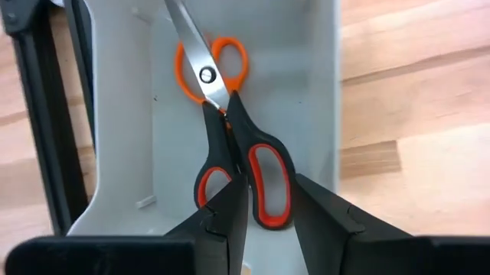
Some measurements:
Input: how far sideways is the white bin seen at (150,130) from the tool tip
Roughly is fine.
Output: left by 9 centimetres
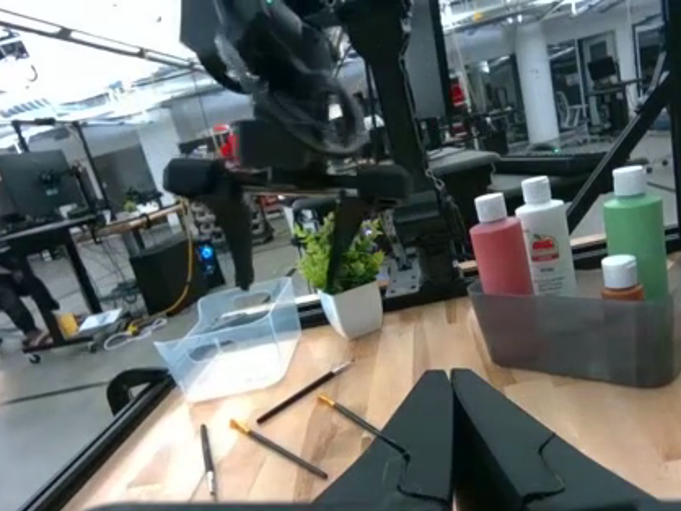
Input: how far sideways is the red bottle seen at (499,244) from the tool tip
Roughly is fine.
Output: right by 8 centimetres
